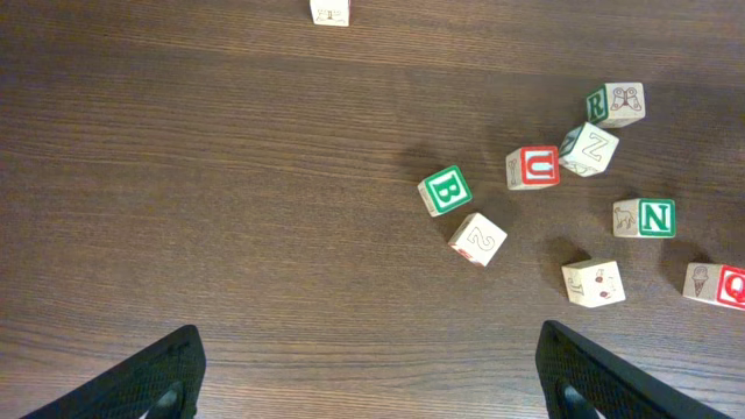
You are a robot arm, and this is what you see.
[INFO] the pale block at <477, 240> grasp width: 3 cm
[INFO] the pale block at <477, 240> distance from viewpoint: 29 cm
